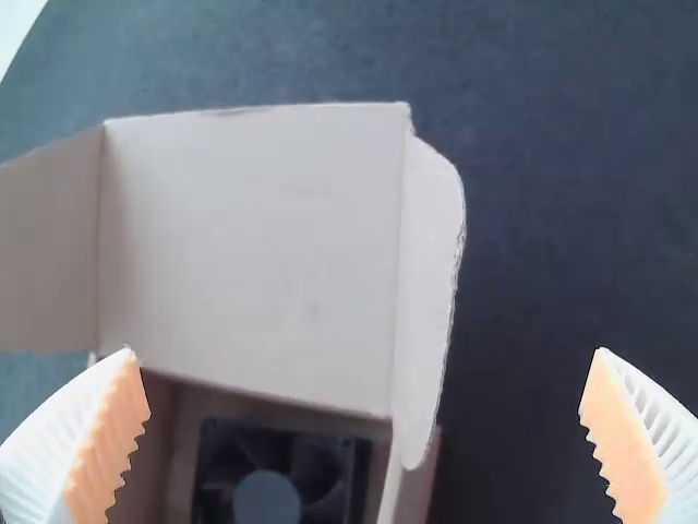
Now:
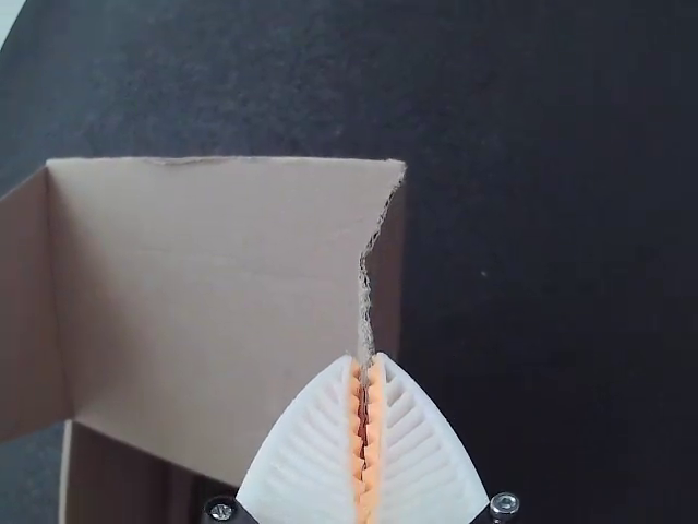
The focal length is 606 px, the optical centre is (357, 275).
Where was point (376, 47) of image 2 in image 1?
[369, 61]
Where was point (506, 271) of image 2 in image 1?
[480, 239]
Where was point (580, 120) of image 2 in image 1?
[543, 118]
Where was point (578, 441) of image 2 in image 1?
[549, 380]
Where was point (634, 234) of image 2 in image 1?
[589, 207]
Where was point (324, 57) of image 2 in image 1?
[324, 69]
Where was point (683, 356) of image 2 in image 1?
[638, 306]
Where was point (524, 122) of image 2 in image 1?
[494, 120]
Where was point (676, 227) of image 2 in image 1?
[627, 201]
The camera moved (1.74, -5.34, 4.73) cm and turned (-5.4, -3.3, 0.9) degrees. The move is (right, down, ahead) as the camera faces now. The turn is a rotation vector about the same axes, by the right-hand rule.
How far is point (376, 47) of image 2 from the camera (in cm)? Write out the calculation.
Match in image 1: (369, 61)
Lens distortion: too large to triangulate
Depth ≈ 35.4 cm
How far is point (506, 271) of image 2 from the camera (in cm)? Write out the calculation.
Match in image 1: (480, 239)
Lens distortion: small
With the camera's turn undone = (480, 239) rotated by (5.4, 3.3, -0.9) degrees = (517, 178)
Shift in y = 178 - 271 = -93 px
Pixels from centre = 178 - 275 = -97 px
Depth = (focal length · move down - pixels from centre · move ahead) / shift = (606 · (-5.34) - (-97) · 4.73) / (-93) = (-3236.04 - (-458.81)) / (-93) = -2777.23 / (-93) = 29.9 cm
